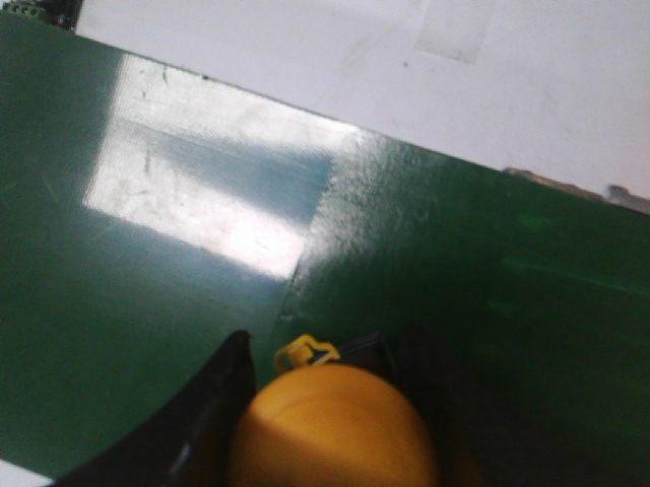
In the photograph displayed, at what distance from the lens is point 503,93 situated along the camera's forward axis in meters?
0.24

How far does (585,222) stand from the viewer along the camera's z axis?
0.536 ft

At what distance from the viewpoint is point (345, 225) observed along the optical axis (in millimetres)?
168

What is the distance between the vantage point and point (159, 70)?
17.6 cm

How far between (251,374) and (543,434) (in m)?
0.06

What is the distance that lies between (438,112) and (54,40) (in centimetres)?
16.3

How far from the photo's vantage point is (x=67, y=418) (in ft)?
0.56

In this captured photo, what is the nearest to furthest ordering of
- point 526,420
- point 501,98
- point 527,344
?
1. point 526,420
2. point 527,344
3. point 501,98

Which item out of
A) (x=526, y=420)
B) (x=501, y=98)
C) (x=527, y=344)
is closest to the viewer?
(x=526, y=420)

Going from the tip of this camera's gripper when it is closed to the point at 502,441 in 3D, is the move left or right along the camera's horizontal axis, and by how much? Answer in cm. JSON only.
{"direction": "right", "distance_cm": 2.2}

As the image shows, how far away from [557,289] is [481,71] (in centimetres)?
12.4

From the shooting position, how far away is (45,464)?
0.554 feet

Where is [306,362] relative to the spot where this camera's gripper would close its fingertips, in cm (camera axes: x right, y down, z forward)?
(-0.8, 0.9, 4.0)

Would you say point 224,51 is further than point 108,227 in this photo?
Yes

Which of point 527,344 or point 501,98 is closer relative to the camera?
point 527,344

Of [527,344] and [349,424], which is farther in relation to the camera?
[527,344]

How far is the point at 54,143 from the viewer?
177 millimetres

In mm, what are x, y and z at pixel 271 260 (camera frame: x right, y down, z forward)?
(-17, 10, 169)

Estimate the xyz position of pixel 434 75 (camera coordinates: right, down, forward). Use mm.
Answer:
(54, -75, 242)

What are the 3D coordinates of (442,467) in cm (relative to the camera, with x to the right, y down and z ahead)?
(2.0, 4.0, 8.5)

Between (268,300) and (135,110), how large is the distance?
0.266 ft

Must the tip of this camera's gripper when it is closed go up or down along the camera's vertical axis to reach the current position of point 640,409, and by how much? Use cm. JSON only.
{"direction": "down", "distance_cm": 2.4}

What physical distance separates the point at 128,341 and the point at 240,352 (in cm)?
8.6

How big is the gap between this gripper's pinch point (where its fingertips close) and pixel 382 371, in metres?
0.04

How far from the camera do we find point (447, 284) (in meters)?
0.17

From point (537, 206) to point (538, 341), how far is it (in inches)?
1.72

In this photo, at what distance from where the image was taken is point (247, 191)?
171 millimetres
